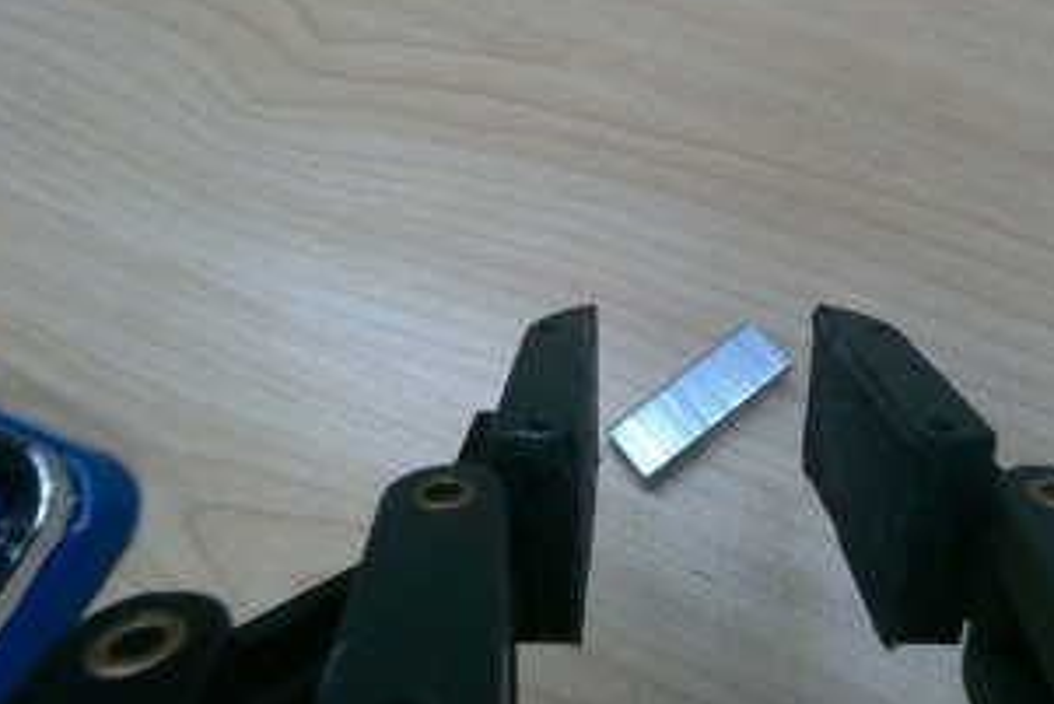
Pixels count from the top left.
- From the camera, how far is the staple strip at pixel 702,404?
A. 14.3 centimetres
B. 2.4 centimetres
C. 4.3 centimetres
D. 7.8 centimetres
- A
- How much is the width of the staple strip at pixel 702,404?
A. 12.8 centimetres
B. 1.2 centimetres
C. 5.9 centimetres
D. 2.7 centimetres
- B
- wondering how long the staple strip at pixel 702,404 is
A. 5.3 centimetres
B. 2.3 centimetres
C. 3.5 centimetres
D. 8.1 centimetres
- C
